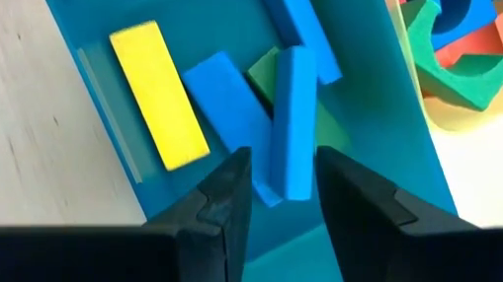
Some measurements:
<question>If I poke the yellow bar on its left side, will it slide toward the centre of the photo?</question>
<answer>yes</answer>
<question>Which thirds line could the yellow bar reach without crossing the centre of the frame: left or right?</question>
<answer>left</answer>
